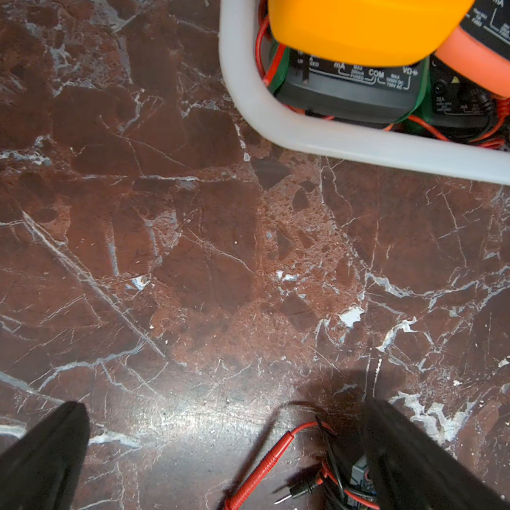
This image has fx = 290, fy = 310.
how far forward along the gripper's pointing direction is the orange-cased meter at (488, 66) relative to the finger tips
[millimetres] 126 millimetres
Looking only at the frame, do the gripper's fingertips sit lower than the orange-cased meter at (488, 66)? Yes
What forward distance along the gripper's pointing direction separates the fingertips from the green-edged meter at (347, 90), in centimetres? 9 centimetres
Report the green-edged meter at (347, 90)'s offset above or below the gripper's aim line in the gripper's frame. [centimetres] Up 9 centimetres
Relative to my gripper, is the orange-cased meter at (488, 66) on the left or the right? Right
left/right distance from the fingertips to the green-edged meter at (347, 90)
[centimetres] Right 6 centimetres
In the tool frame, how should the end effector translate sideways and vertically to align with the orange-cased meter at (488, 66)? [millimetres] Right 150 millimetres; up 104 millimetres
